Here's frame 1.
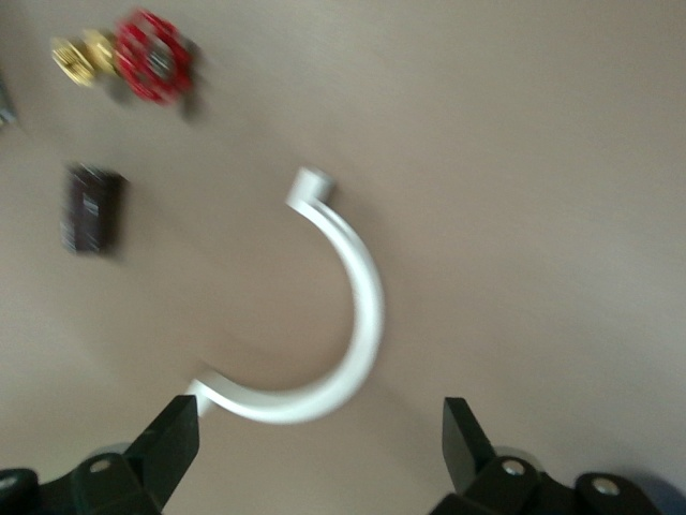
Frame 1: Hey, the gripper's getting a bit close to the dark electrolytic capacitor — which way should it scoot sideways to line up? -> left
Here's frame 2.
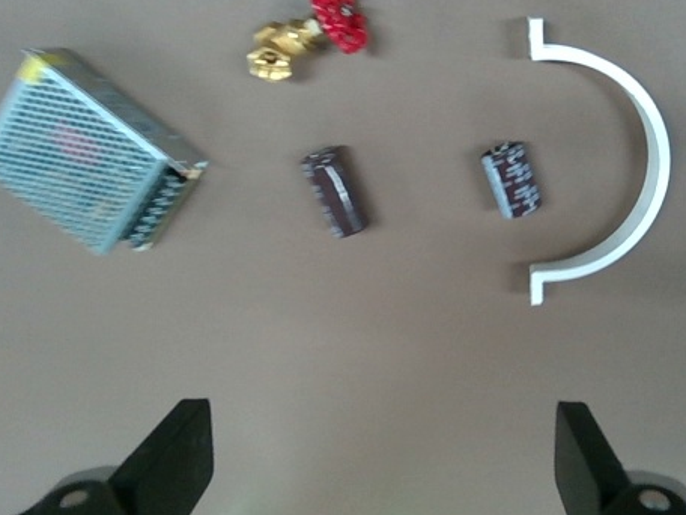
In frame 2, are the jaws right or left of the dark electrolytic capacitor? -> left
